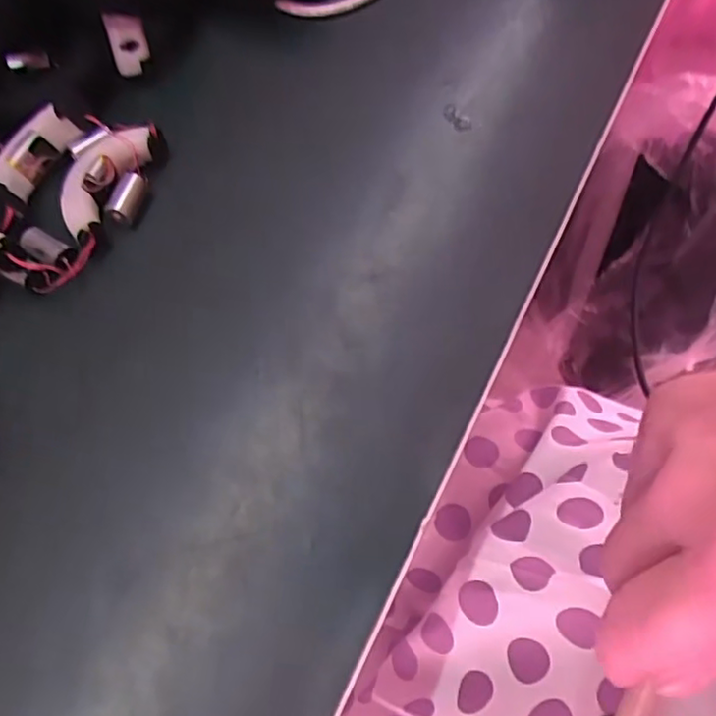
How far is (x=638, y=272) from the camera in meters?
0.897

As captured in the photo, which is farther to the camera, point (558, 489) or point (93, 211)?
point (558, 489)

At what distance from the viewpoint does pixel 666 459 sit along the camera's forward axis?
16.1 cm

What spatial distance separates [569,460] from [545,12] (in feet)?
0.845

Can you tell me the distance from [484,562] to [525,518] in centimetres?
3.3

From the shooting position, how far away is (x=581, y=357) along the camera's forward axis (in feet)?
2.978

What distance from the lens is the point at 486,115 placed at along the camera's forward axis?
41.2 centimetres

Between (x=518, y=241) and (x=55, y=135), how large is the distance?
32.4 cm

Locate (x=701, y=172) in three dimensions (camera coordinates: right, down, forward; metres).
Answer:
(0.484, -0.261, 0.903)

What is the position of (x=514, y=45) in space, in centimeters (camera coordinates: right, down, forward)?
(9.3, -18.5, 38.0)

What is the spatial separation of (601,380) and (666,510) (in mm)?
809

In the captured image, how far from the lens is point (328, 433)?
0.434 metres

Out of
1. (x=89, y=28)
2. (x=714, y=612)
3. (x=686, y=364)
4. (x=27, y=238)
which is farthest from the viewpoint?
(x=686, y=364)

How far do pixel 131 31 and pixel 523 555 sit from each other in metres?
0.300

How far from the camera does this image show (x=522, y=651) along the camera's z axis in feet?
0.967

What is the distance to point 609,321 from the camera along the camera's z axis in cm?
89.3

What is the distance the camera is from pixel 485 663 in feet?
1.002

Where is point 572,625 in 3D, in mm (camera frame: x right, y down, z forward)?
(94, 117, 278)

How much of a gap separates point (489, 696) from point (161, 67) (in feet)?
1.097

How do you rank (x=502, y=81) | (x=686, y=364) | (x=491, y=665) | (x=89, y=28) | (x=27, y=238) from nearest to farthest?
(x=27, y=238)
(x=89, y=28)
(x=491, y=665)
(x=502, y=81)
(x=686, y=364)

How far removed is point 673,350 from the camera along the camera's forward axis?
0.843 metres

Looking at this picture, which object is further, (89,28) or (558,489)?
(558,489)

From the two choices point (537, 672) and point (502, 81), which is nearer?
point (537, 672)
